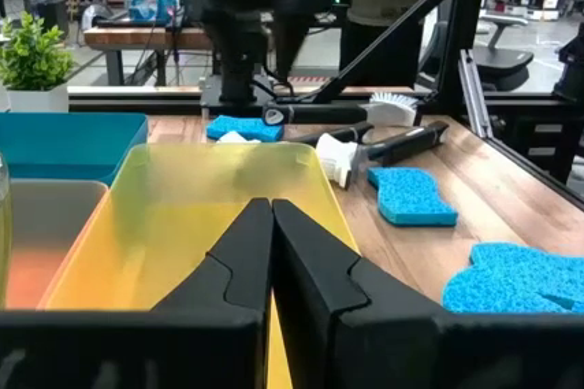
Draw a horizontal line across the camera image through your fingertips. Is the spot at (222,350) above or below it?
below
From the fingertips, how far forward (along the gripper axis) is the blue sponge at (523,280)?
0.200 meters
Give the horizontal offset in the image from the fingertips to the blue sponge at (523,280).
0.220 meters to the right
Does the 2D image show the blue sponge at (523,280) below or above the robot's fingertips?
below
